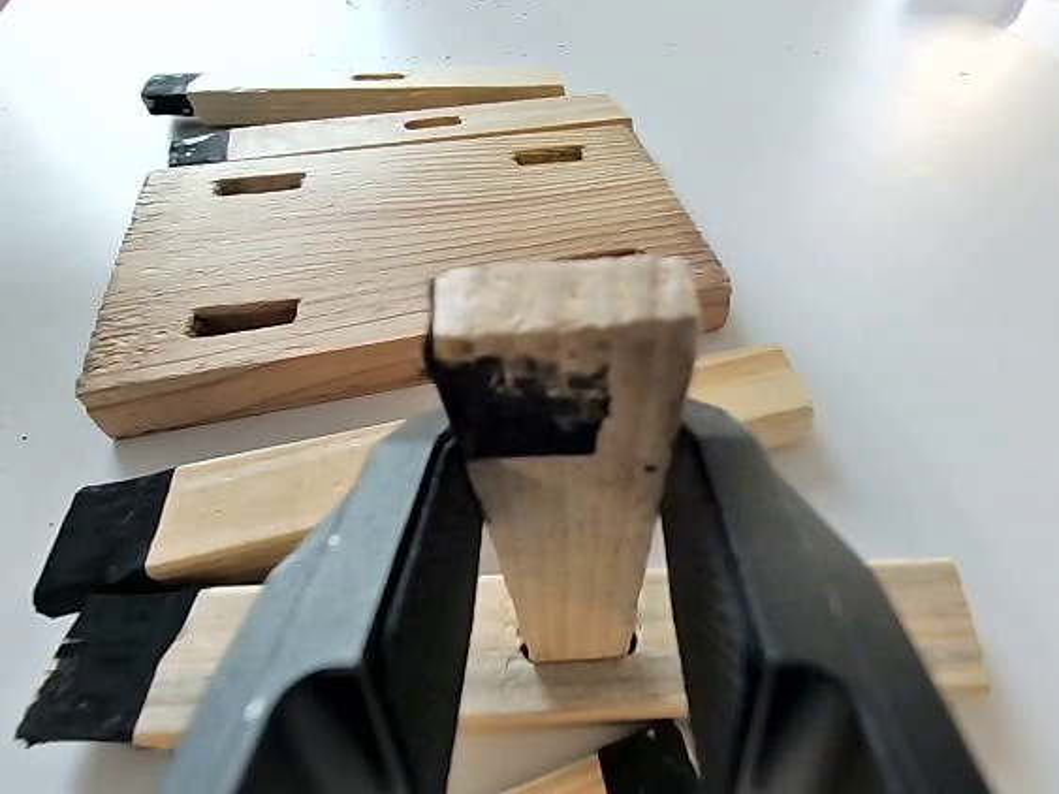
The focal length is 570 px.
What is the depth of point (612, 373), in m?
0.07
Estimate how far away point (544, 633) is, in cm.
11.6
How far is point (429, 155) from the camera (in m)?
0.27
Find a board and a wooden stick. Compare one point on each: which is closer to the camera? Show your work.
Board: pixel (269, 281), depth ≈ 20.6 cm
Wooden stick: pixel (557, 362), depth ≈ 6.6 cm
Comparison: 6.6 < 20.6
Closer: wooden stick
